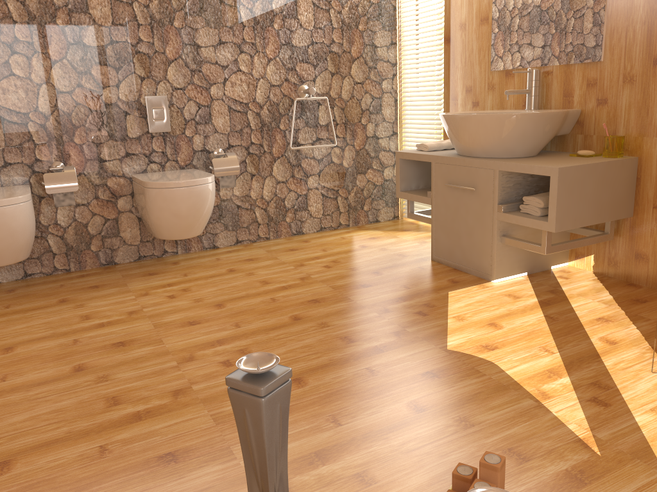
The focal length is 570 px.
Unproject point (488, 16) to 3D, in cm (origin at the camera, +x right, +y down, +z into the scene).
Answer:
(88, -126, 312)

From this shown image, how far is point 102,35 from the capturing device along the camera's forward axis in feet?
9.82

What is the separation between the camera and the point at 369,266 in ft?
9.96

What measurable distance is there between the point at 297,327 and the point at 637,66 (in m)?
1.81

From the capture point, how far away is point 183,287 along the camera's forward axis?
2.81m

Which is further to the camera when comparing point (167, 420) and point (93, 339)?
point (93, 339)

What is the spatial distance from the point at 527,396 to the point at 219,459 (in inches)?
35.4

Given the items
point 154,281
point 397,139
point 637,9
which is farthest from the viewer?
point 397,139

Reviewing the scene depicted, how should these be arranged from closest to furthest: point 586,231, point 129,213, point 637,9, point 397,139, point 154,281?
point 637,9, point 586,231, point 154,281, point 129,213, point 397,139

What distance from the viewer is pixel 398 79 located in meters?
3.89

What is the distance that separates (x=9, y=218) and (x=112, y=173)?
0.72 metres

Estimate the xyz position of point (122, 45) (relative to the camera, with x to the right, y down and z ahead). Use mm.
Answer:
(-1101, -1077, 3047)

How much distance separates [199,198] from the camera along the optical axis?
2.91 meters

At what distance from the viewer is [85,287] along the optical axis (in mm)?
2884

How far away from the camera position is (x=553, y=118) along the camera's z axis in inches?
100

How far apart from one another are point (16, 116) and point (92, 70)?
444mm

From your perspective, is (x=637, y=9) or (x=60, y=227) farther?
(x=60, y=227)

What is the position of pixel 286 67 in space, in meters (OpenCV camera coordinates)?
(-0.26, -1.10, 3.50)

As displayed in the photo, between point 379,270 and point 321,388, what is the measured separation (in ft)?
4.15

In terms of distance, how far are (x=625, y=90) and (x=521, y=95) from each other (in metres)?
0.60

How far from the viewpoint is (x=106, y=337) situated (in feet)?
7.35

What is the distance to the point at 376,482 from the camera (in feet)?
4.37
